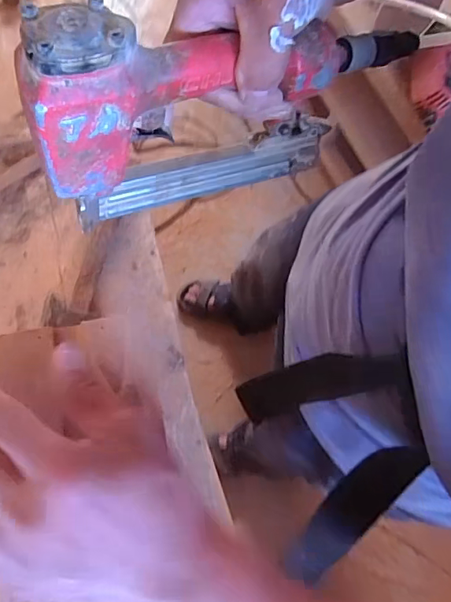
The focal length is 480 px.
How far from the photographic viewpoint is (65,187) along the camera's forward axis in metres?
0.283

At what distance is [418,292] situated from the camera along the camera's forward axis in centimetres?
29.5

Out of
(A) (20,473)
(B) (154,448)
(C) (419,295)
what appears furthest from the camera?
(C) (419,295)

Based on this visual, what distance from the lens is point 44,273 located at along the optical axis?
67.9 centimetres

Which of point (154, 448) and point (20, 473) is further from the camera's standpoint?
point (154, 448)

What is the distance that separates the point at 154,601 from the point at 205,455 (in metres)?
0.416

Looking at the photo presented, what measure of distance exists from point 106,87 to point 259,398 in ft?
0.790

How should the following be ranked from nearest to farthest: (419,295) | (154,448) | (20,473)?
(20,473) → (154,448) → (419,295)

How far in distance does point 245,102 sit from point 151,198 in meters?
0.107

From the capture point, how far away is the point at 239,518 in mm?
1342

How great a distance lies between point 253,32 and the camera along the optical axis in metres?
0.254

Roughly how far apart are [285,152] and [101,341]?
0.694ft

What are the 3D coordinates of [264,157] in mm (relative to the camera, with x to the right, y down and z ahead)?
(28, -121, 386)

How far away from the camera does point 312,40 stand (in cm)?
28.5

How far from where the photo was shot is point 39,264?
0.679 metres

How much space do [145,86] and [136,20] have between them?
1.715 metres

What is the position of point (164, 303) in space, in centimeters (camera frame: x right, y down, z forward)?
(-9.9, -0.5, 71.0)

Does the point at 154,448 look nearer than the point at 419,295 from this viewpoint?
Yes

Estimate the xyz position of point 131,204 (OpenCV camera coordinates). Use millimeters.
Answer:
(-76, -78, 354)

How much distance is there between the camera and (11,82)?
144.5 cm

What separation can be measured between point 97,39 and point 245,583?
0.933 feet

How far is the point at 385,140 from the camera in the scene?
3.900ft
